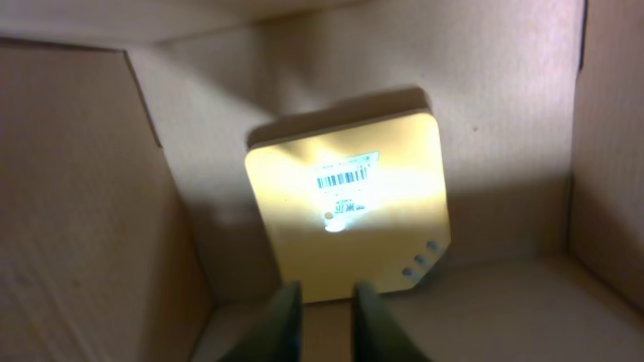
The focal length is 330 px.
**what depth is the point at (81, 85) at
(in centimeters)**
Roughly 10.6 cm.

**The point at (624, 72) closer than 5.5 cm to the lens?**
no

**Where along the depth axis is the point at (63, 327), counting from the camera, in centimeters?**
That's 8.6 cm.

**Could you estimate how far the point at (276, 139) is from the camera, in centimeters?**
Looks like 13.8 cm.

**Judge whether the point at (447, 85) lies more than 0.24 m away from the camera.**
no

